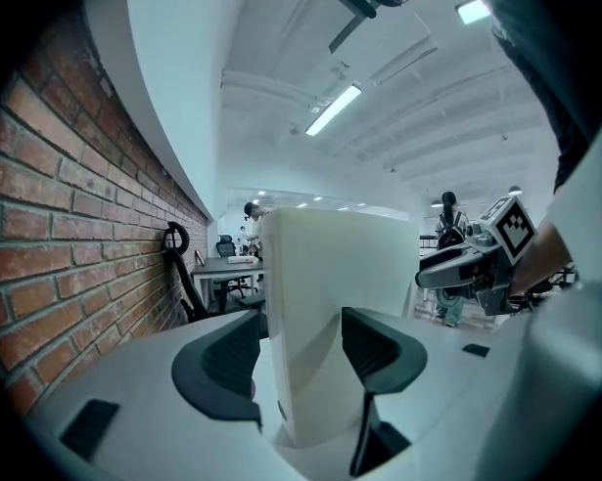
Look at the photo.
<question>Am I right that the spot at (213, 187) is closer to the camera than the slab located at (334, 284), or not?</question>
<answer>nope</answer>
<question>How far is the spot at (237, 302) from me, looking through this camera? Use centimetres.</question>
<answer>226.8 cm</answer>
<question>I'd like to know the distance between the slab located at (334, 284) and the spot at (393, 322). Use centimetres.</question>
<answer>4.5 cm</answer>
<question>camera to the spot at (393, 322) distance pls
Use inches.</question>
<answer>2.4 in</answer>
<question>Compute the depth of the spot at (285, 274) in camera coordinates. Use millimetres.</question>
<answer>91 mm</answer>
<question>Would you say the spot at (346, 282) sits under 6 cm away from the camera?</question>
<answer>nope</answer>
